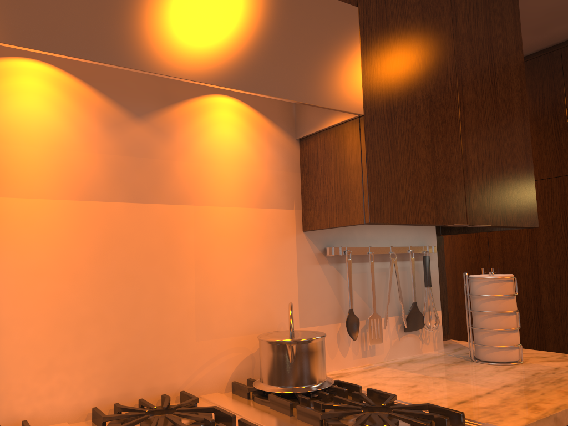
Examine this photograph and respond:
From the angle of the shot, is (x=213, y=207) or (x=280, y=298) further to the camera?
(x=280, y=298)

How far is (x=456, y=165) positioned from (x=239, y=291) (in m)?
0.81

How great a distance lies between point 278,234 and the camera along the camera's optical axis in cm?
154

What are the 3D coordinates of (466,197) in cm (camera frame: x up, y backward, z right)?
(5, -161, 60)

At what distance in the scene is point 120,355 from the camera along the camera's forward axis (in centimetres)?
123

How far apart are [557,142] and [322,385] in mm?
2540

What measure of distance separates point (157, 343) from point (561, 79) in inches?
116

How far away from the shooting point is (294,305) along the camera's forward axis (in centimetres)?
155

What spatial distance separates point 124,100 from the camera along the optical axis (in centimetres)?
131

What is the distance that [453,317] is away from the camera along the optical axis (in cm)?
363

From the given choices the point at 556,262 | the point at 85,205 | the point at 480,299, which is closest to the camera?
the point at 85,205

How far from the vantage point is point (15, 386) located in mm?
1097

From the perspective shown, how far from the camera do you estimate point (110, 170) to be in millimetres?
1267

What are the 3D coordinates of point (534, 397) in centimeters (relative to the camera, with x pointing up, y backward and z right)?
(-46, -123, 63)

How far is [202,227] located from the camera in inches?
55.0

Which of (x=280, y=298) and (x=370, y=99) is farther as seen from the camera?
(x=280, y=298)

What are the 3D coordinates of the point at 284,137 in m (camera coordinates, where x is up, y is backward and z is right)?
(0.24, -1.60, 0.00)

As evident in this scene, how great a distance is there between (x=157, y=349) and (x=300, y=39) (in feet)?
2.91

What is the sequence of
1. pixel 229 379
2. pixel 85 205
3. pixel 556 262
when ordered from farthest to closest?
pixel 556 262 → pixel 229 379 → pixel 85 205

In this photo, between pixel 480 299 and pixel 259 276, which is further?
pixel 480 299

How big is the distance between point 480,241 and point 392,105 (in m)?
2.33

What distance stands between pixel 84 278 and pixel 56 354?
0.19 metres

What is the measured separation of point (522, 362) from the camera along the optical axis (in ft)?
5.34
